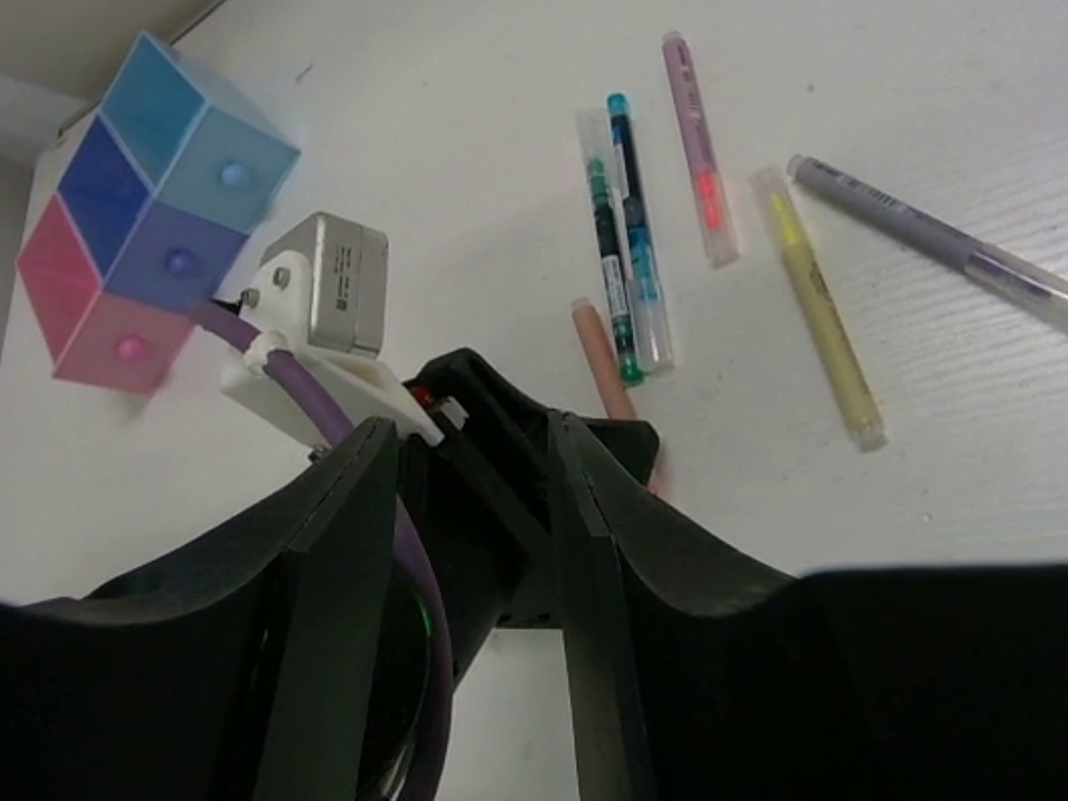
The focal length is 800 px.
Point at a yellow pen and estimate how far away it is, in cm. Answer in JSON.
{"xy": [856, 403], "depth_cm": 28.7}
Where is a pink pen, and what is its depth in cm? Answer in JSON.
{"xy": [708, 191], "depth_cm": 34.6}
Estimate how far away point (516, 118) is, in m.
0.440
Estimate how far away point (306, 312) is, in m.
0.216
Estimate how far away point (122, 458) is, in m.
0.609
